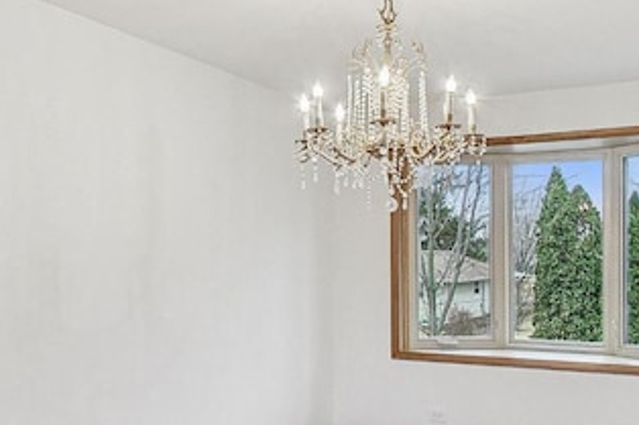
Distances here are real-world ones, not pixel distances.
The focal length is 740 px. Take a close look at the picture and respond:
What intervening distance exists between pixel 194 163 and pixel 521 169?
7.73ft

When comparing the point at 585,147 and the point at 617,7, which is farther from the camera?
the point at 585,147

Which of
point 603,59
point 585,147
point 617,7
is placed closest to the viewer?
point 617,7

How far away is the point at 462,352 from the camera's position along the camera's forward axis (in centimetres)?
519

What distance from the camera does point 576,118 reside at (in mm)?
4728

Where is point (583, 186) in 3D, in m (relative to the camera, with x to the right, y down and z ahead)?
(1.82, -0.18, 5.03)

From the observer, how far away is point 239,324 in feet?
15.0

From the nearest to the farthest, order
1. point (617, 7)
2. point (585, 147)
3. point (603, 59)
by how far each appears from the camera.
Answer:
1. point (617, 7)
2. point (603, 59)
3. point (585, 147)

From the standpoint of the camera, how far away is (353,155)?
3096mm

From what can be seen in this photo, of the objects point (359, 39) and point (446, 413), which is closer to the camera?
point (359, 39)

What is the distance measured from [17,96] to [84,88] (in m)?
0.37

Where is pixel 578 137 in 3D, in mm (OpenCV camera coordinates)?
(1676, -482, 4733)

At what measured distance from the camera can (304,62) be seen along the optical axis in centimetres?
429

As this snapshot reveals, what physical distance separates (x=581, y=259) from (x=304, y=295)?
1941 millimetres

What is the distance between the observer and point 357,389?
5405 mm

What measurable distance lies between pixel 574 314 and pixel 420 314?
1114mm

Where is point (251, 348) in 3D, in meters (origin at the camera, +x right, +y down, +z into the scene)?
(-0.42, 0.86, 4.66)

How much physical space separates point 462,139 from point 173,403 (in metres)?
2.20

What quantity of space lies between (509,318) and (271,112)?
7.20 ft

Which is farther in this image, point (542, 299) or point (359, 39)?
point (542, 299)

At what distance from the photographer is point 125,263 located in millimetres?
3805

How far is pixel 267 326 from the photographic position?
4.83 metres

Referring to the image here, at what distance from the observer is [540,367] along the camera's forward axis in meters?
4.71
